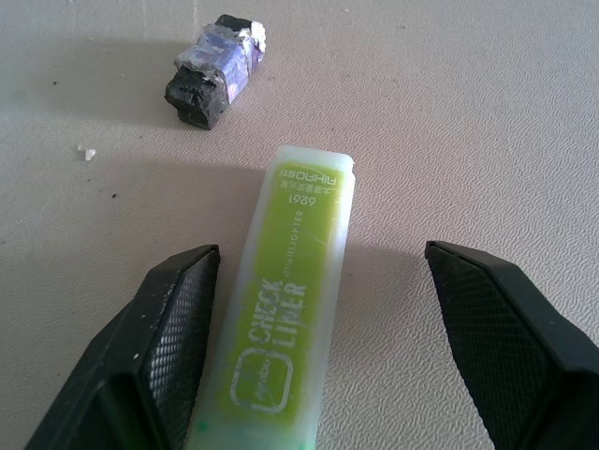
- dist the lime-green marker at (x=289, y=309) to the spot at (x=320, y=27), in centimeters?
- 11.9 centimeters
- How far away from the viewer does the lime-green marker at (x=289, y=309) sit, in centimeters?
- 7.8 centimeters
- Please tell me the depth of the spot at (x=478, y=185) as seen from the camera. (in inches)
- 4.5 inches
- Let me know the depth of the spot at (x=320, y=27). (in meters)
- 0.147 meters
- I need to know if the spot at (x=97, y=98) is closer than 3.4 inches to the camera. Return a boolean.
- False
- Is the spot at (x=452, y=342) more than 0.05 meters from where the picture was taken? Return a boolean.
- True
